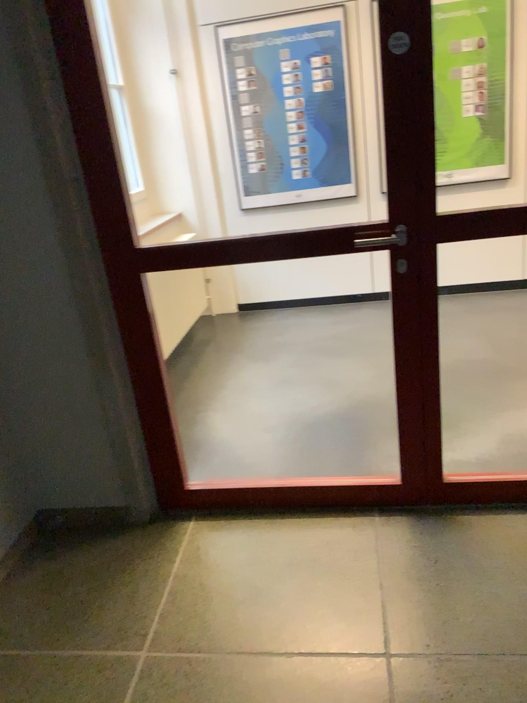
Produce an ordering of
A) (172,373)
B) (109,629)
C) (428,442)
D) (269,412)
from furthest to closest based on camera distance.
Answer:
1. (172,373)
2. (269,412)
3. (428,442)
4. (109,629)

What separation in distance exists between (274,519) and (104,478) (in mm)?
700

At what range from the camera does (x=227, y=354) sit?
4.00 m

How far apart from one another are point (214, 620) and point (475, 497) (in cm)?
106

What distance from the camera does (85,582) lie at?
208cm

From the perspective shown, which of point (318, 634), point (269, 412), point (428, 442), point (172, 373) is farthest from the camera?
point (172, 373)

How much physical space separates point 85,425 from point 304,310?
2699 millimetres

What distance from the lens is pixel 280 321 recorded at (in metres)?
4.53

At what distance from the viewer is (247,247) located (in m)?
1.92

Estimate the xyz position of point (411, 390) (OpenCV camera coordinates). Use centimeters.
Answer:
(53, 16, 206)

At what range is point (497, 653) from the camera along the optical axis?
5.27 feet

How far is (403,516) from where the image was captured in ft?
7.25

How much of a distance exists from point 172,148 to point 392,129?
9.91 feet

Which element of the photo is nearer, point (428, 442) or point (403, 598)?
point (403, 598)

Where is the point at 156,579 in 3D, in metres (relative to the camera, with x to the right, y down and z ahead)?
(-0.37, 0.82, 2.04)

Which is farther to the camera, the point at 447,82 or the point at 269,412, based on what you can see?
the point at 447,82

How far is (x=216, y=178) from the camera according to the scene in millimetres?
4531

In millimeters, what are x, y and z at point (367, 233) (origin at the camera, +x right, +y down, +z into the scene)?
(340, -356, 1885)

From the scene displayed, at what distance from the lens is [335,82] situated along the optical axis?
418 centimetres

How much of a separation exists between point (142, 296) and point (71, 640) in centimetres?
115

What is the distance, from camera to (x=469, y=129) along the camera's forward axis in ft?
13.6

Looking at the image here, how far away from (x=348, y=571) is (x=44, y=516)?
50.1 inches

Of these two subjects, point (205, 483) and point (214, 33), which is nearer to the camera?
point (205, 483)
